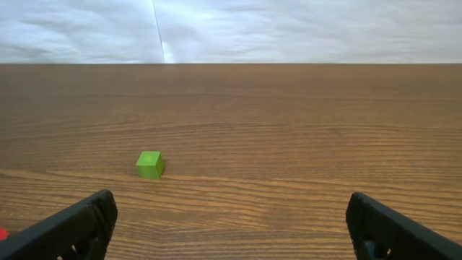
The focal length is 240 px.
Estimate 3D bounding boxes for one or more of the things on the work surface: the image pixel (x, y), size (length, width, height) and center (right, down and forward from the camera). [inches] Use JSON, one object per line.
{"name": "green cube", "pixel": [149, 165], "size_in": [1.2, 1.0, 0.9], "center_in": [-4.3, 2.0, 12.9]}

